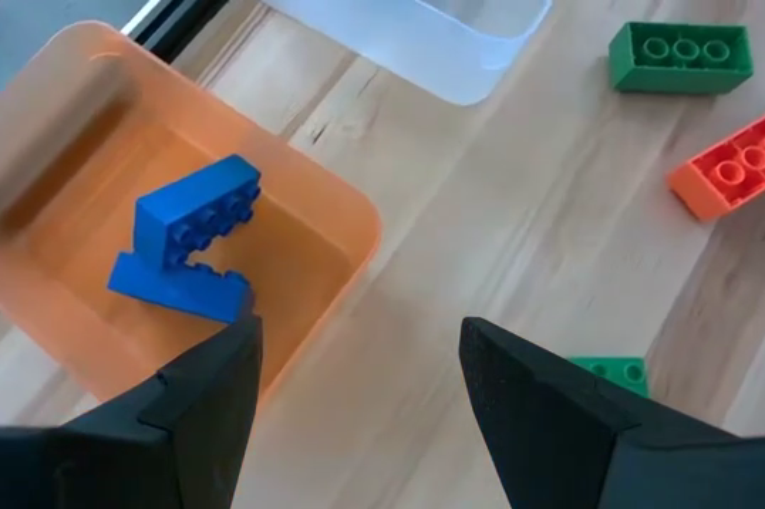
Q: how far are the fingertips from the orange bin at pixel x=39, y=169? 23.4 centimeters
